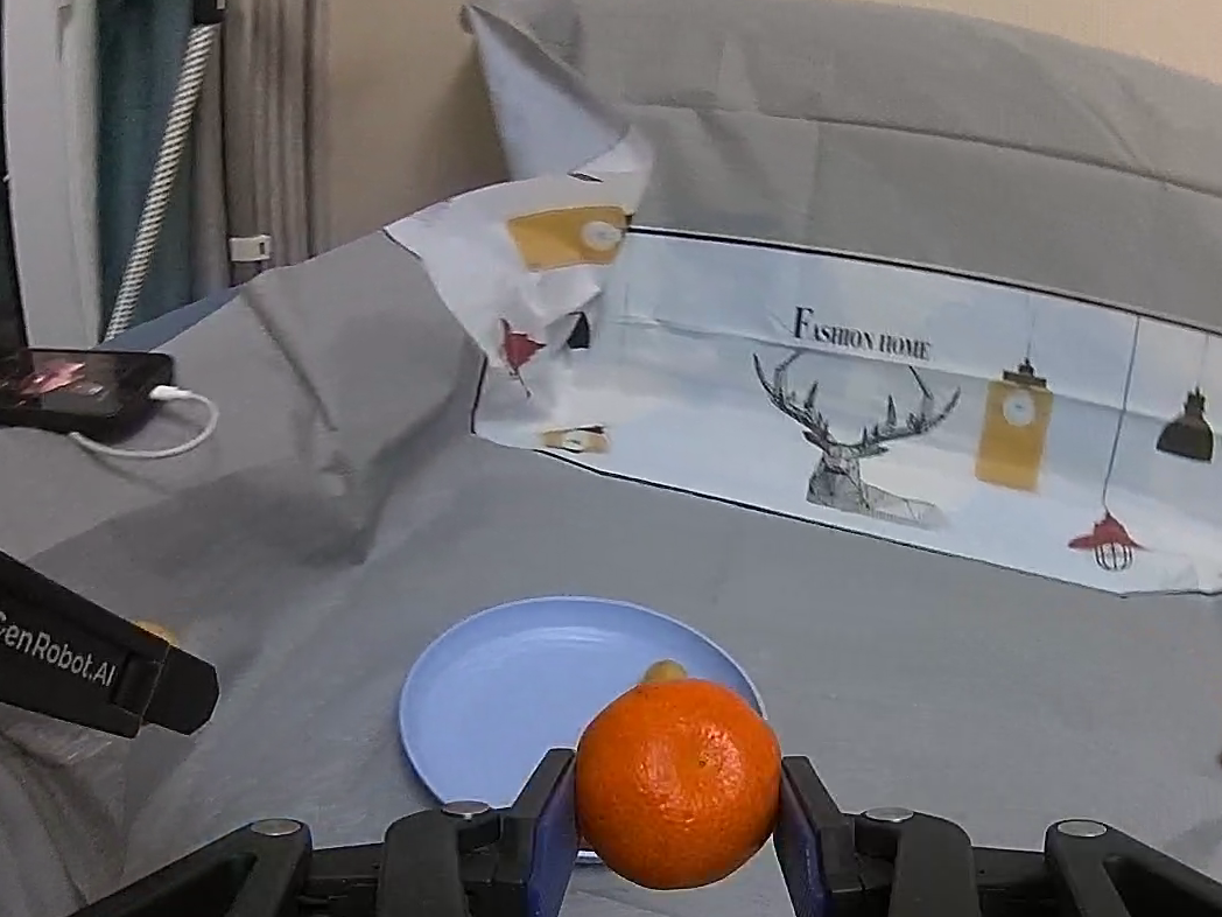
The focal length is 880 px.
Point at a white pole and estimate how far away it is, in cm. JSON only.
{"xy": [48, 56], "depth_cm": 75.2}
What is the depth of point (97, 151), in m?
0.824
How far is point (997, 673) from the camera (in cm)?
54.6
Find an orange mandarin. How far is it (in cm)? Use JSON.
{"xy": [678, 797], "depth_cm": 12.3}
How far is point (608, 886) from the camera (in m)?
0.383
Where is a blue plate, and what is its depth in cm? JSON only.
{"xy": [503, 698], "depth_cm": 47.3}
